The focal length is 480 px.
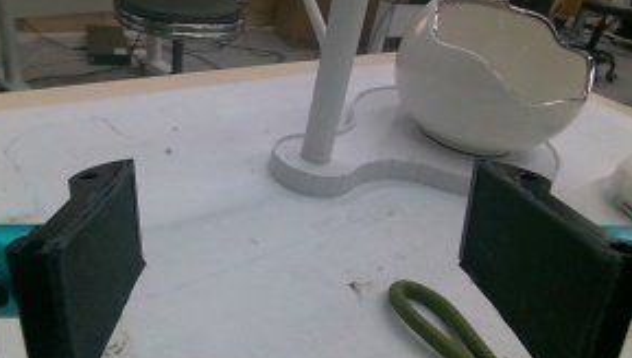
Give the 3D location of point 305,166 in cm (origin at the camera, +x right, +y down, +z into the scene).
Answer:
(-0.8, -0.8, 30.7)

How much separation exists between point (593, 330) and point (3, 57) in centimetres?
186.2

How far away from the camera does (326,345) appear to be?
0.680ft

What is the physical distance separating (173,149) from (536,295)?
0.27 meters

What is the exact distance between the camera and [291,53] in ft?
8.34

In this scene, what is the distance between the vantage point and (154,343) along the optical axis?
0.19 m

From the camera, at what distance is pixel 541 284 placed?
0.09 metres

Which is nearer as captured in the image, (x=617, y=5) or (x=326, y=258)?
(x=326, y=258)

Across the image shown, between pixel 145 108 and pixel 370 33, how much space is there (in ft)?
7.27

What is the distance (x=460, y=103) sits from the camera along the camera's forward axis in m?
0.33

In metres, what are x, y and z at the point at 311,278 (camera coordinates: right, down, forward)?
(-0.003, 0.050, 0.241)

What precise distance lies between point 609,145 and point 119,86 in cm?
46.5

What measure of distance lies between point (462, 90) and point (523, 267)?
0.26 meters

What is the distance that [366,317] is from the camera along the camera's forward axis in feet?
0.74

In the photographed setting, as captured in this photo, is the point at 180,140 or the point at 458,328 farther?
the point at 180,140

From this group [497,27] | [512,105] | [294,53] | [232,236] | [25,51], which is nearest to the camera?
[232,236]

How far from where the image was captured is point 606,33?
3.99m

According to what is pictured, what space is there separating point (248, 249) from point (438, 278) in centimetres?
10.3

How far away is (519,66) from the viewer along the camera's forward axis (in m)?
0.41

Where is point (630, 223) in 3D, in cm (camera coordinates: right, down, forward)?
(22.2, 3.2, 36.5)

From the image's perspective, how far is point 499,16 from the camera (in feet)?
1.31

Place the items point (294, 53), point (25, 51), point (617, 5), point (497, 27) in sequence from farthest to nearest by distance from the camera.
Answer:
point (617, 5) > point (294, 53) > point (25, 51) > point (497, 27)

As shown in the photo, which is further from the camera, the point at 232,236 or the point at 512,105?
the point at 512,105
